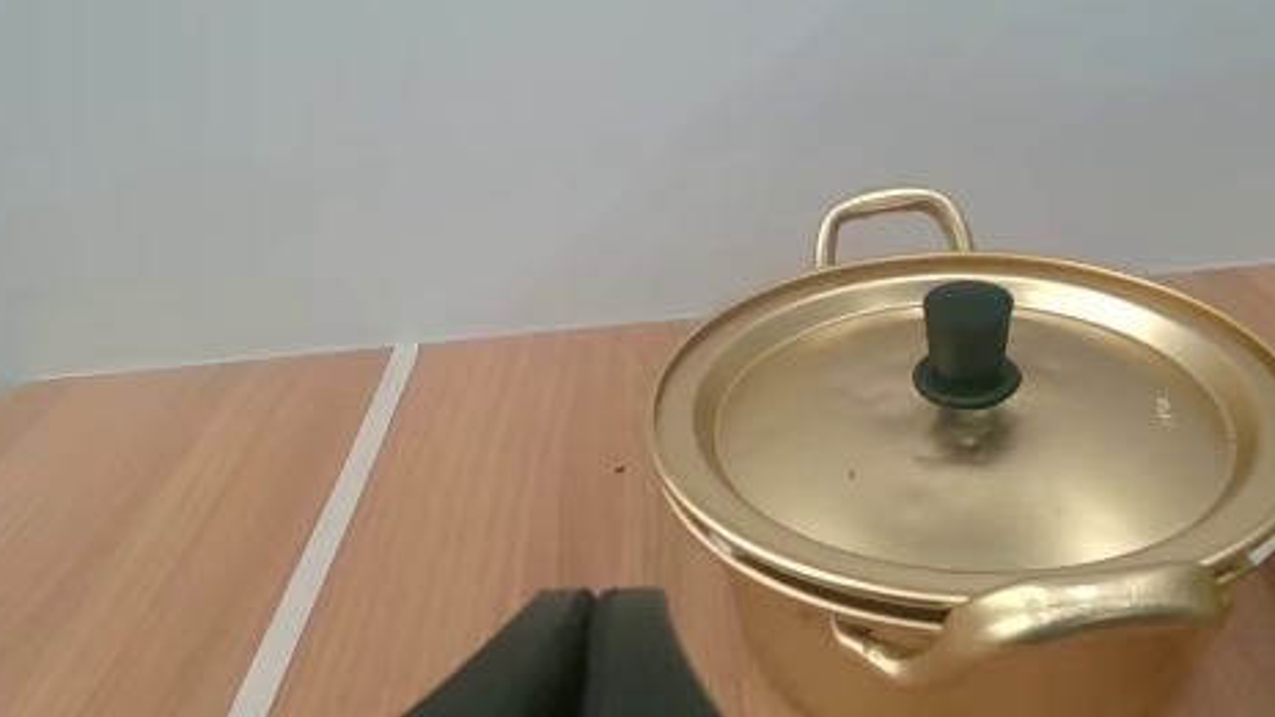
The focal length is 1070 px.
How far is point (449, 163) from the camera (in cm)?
46.0
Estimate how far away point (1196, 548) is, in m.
0.225
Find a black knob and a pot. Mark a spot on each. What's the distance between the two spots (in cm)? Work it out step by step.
Black knob: pixel (971, 344), depth ≈ 26.9 cm
Pot: pixel (998, 490), depth ≈ 25.1 cm
Offset across the image ≈ 3.5 cm
Depth offset = 26.9 - 25.1 = 1.8 cm
Total distance = √(offset across the image² + depth offset²) = √(3.5² + 1.8²) = 3.9 cm
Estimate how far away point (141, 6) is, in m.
0.422
